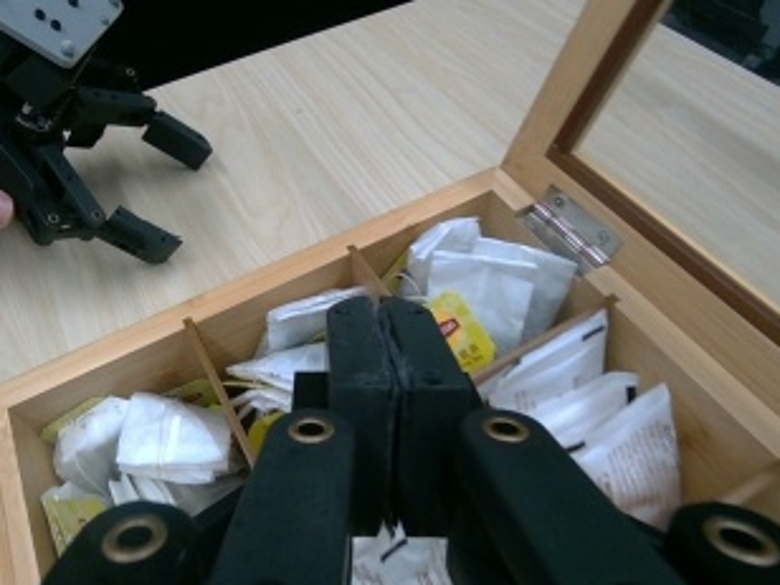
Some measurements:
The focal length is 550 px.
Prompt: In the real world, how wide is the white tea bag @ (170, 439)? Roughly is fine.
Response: Around 3 cm.

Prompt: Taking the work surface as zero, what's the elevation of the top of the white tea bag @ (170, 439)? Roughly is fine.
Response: Around 6 cm.

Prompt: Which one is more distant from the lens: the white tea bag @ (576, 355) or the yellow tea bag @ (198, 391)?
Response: The yellow tea bag.

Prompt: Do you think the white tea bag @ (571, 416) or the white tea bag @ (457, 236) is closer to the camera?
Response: The white tea bag @ (571, 416).

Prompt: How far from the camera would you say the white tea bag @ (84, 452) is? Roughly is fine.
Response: Around 20 cm.

